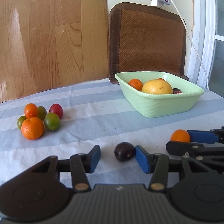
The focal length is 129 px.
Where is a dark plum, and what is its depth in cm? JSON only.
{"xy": [124, 152], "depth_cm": 14.6}
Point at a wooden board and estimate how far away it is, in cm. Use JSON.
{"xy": [47, 38], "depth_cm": 31.1}
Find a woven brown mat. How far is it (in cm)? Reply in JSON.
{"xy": [147, 41], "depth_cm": 42.5}
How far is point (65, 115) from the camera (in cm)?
24.2
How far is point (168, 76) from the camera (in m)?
0.346
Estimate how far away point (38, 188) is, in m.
0.050
